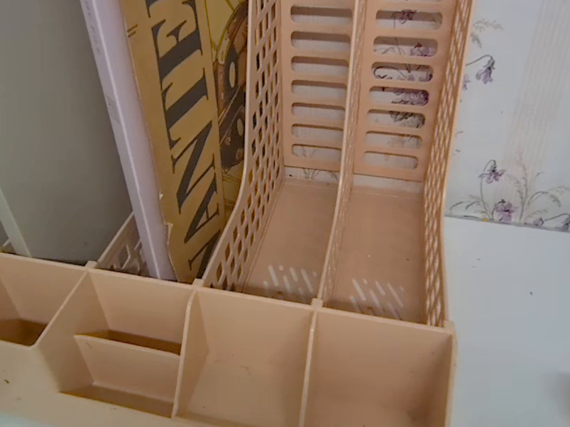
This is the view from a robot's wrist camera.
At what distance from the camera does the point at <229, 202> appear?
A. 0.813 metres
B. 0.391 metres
B.
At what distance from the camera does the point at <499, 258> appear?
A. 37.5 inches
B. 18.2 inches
B.
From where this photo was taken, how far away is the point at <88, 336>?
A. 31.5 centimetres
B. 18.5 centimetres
A.
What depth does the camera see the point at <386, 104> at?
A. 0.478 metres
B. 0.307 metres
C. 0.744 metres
A.
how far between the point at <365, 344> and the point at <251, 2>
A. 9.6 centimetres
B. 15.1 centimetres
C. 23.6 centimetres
C.
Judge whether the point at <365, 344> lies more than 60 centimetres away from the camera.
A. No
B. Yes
A.
